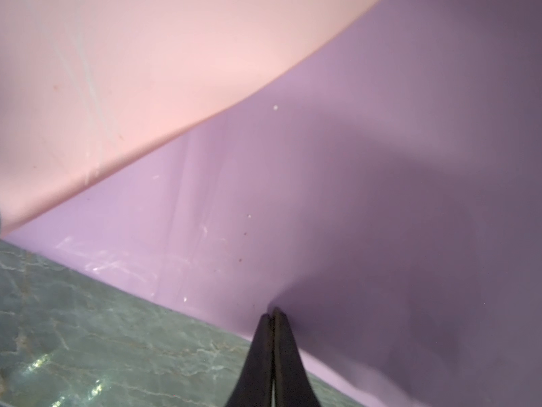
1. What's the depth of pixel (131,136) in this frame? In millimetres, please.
77
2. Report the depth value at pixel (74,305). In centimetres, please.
12.6
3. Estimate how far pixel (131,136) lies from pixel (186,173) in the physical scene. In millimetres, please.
22
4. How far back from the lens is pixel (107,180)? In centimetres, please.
8.5
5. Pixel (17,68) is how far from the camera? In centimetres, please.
7.7
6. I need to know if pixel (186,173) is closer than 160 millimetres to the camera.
Yes.
